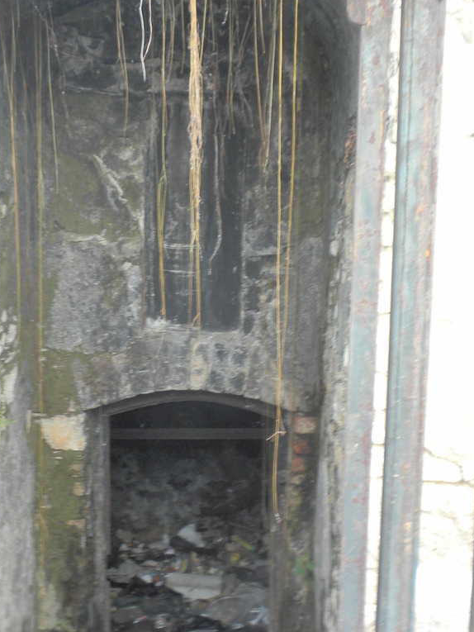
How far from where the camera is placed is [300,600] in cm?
353

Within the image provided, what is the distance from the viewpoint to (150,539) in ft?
18.5

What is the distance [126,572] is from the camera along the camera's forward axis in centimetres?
509

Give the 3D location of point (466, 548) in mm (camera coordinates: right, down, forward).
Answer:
(692, 706, 2194)

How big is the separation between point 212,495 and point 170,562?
1.04m

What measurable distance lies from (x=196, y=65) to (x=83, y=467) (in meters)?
2.04

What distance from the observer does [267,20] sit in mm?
3250

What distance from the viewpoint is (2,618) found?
315 centimetres

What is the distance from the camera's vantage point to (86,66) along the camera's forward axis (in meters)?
3.44

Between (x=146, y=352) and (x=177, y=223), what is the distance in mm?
638

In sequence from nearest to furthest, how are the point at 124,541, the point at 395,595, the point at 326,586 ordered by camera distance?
the point at 395,595 < the point at 326,586 < the point at 124,541

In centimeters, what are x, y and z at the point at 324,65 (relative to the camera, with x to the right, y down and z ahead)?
(39, -111, 333)

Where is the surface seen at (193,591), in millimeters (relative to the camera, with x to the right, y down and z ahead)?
(-293, 1864, 4830)

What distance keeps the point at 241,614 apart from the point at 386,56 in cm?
385

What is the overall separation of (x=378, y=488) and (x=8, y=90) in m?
2.30

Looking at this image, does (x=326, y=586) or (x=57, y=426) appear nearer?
(x=326, y=586)

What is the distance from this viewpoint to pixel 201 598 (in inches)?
188

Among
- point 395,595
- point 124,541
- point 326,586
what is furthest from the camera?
point 124,541

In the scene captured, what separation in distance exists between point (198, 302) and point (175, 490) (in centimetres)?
319

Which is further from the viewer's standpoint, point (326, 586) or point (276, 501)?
point (276, 501)

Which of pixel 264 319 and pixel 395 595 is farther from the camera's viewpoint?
pixel 264 319

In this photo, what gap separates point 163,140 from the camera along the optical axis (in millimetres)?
3508

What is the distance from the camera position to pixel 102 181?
349 centimetres
